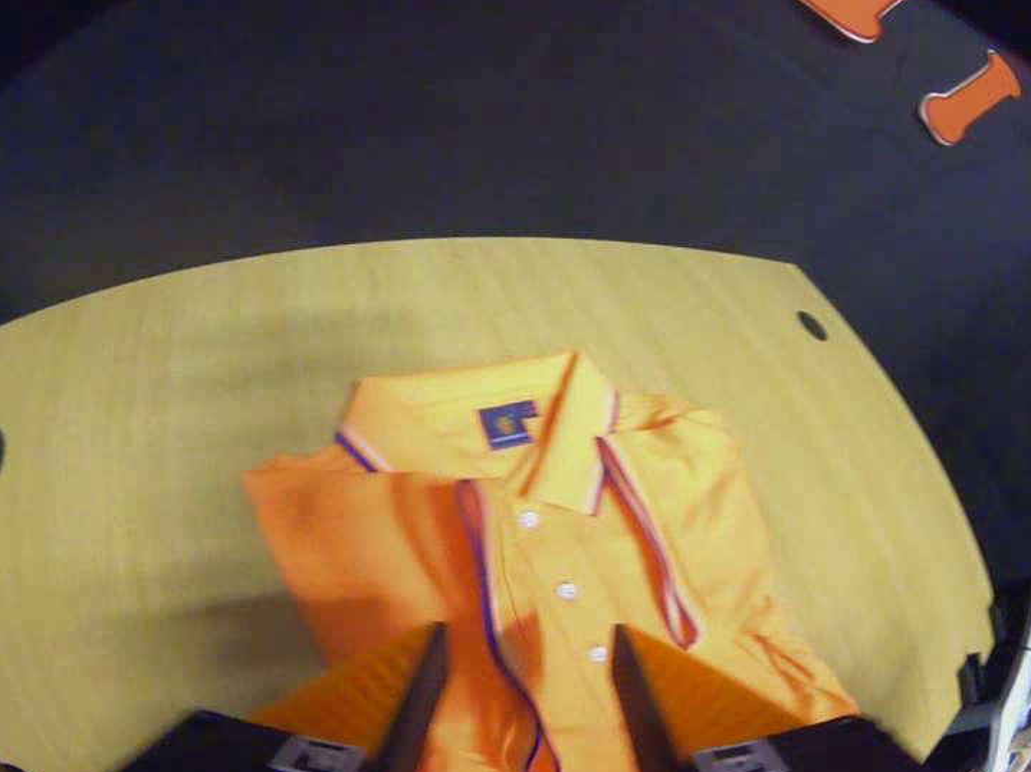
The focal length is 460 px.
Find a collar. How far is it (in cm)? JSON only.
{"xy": [409, 430], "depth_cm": 26.6}
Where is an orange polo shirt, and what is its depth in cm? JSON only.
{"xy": [524, 505], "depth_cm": 26.3}
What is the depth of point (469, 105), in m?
0.233
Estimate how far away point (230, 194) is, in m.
0.229
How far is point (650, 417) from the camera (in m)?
0.329
